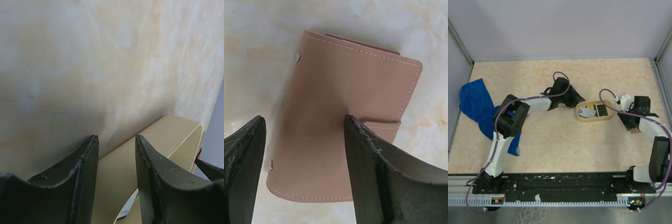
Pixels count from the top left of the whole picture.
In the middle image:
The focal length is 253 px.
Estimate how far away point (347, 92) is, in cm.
15.2
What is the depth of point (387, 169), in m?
0.074
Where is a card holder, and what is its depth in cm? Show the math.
Position in the image: (344, 107)
Opposite edges: (317, 202), (364, 44)
Span in the image = √((364 − 317)² + (202 − 44)²) = 165 px
True span ≈ 10.8 cm
Distance = focal length × true span ÷ span in the image = 253 × 10.8 ÷ 165 = 16.6 cm
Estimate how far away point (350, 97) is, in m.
0.154
